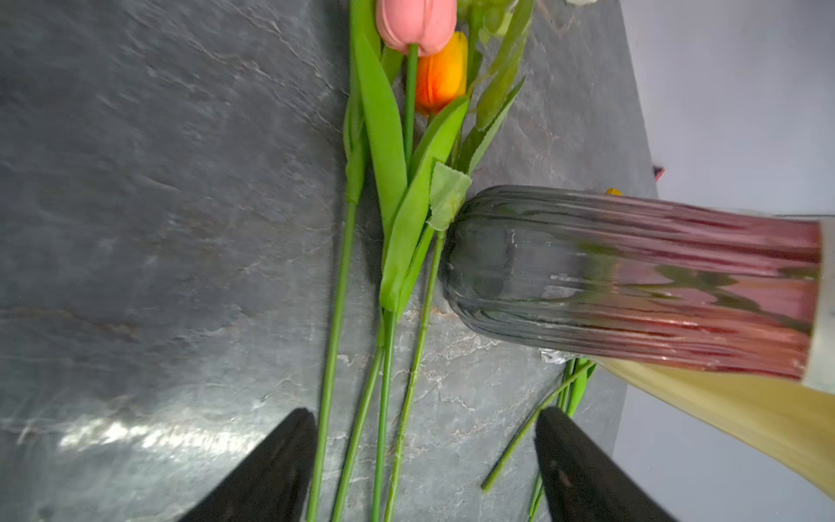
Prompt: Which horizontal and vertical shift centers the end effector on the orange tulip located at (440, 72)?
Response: 0.010 m to the right, 0.099 m up.

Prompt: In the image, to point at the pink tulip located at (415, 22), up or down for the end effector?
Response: Up.

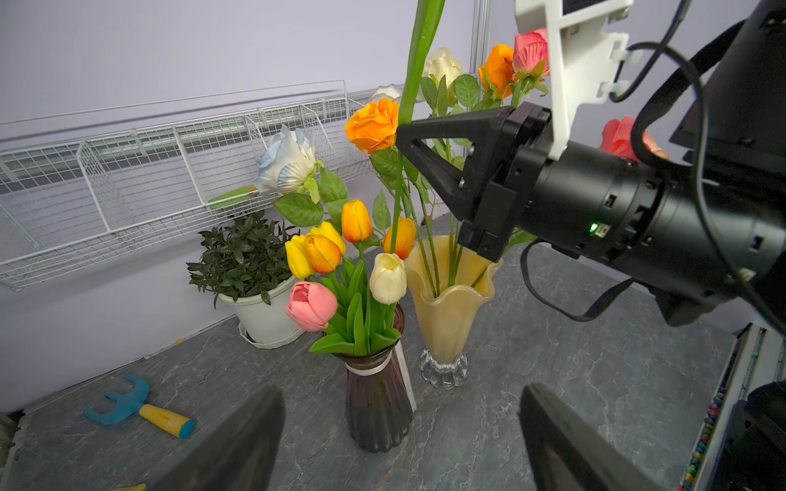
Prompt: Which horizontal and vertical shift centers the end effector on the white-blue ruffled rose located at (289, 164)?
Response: 0.117 m to the left, 0.023 m up.

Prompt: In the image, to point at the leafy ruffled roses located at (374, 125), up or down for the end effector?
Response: Up.

